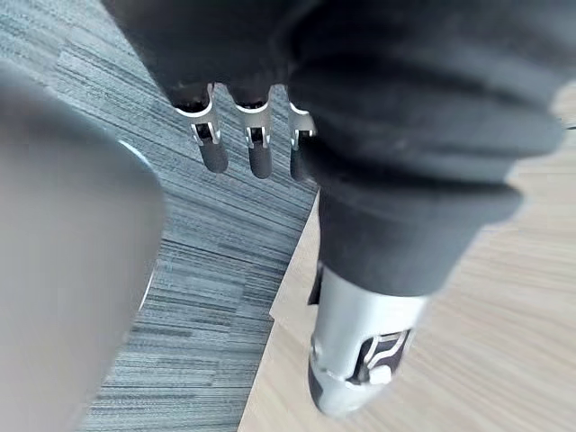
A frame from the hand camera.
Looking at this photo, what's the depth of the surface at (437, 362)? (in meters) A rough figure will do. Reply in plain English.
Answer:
In camera coordinates, the surface at (437, 362) has a depth of 0.36 metres.
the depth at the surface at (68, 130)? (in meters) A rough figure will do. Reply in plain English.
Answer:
In camera coordinates, the surface at (68, 130) has a depth of 0.08 metres.
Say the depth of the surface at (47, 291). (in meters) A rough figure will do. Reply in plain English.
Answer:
The surface at (47, 291) lies at roughly 0.07 metres from the camera.
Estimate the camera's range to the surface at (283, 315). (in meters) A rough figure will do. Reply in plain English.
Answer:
The surface at (283, 315) sits 0.73 metres from the camera.
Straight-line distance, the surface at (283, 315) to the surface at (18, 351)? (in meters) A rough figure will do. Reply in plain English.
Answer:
Measured in 3D, the distance from the surface at (283, 315) to the surface at (18, 351) is 0.69 metres.
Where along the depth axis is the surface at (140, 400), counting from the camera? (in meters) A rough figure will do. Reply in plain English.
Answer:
Seen from the camera, the surface at (140, 400) lies at a depth of 0.58 metres.
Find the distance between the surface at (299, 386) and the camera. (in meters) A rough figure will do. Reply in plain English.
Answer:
The surface at (299, 386) is at a depth of 0.60 metres.
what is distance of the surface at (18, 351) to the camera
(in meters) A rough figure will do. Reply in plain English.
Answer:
The camera depth at the surface at (18, 351) is 0.07 metres.
